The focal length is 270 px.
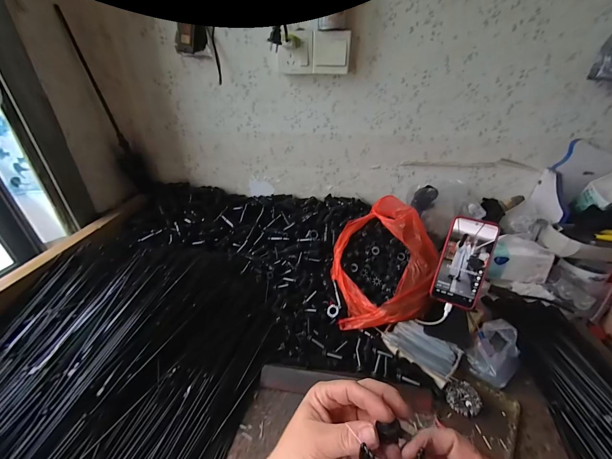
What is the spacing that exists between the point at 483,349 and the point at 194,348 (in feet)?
1.697

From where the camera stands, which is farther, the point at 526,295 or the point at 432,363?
the point at 526,295

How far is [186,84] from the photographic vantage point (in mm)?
735

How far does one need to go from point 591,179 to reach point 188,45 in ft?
3.666

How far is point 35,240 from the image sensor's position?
2.747 feet

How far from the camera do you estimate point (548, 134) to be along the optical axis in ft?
2.326

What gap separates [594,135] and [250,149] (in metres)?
0.931

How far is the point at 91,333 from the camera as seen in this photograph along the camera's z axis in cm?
44.9

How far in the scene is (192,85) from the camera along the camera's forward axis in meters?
0.736

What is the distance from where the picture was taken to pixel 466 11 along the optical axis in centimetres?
59.8

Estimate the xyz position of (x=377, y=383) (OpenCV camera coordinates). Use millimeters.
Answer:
(64, 139, 241)

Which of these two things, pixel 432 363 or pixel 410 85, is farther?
pixel 410 85

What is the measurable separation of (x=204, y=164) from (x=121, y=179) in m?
0.246

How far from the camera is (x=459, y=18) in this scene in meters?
0.604

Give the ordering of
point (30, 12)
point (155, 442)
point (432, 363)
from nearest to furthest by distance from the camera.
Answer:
point (155, 442)
point (432, 363)
point (30, 12)

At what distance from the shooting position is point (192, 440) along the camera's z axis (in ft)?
1.274

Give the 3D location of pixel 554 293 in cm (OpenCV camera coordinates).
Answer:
(59.1, 15.2, 63.7)

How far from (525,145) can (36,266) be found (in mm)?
1213

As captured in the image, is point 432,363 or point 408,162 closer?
point 432,363

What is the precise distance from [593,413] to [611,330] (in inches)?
13.88

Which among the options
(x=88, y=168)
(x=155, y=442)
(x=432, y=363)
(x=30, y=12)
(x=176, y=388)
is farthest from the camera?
(x=88, y=168)

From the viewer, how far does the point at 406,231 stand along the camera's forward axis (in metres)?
0.569

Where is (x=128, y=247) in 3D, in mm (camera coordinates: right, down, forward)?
(-424, 43, 640)
